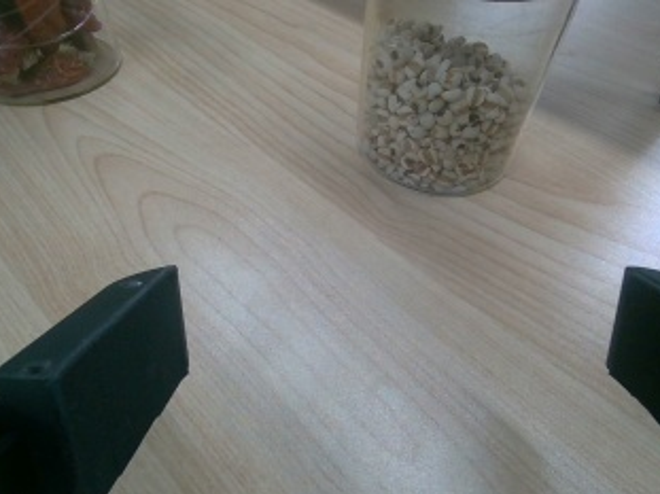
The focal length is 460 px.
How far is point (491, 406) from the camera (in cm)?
14.6
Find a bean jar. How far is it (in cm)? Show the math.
Pixel: (450, 100)
Edges: (359, 97), (535, 97)
Apparent span = 535 - 359 = 176 px
Real span ~ 7.3 cm
Distance = focal length * real span / apparent span = 460 * 7.3 / 176 = 19.1 cm
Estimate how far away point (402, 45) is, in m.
0.170
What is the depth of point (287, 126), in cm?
24.1
